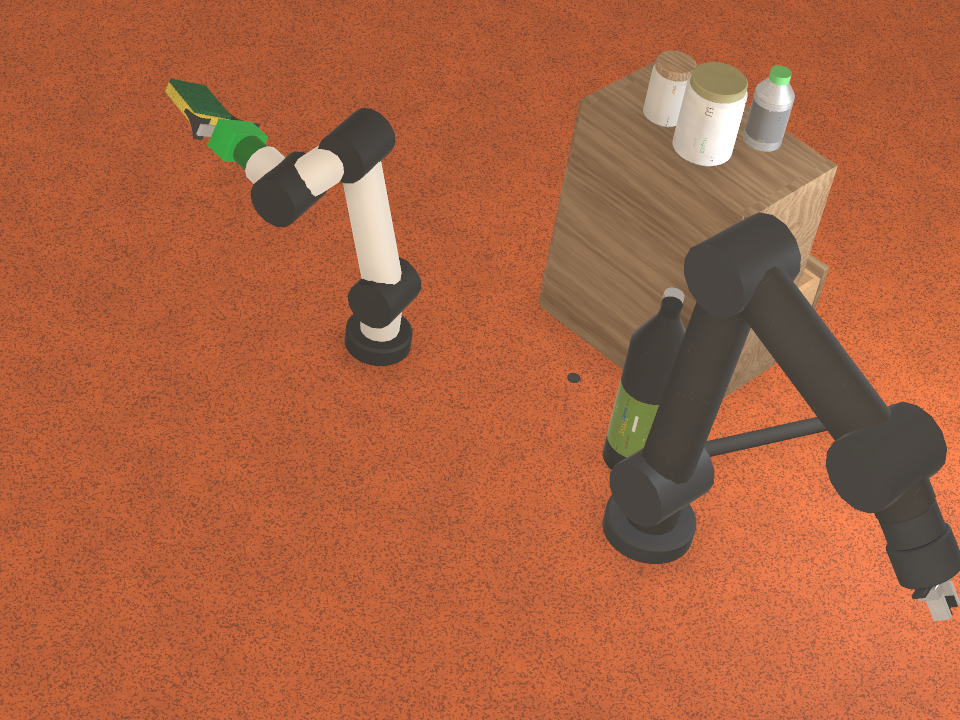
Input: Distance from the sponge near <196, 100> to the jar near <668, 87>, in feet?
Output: They're about 2.3 feet apart.
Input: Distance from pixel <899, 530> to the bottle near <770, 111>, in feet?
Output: They're about 2.4 feet apart.
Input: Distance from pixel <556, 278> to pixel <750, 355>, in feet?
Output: They're about 1.1 feet apart.
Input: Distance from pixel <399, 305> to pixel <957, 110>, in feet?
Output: They're about 4.3 feet apart.
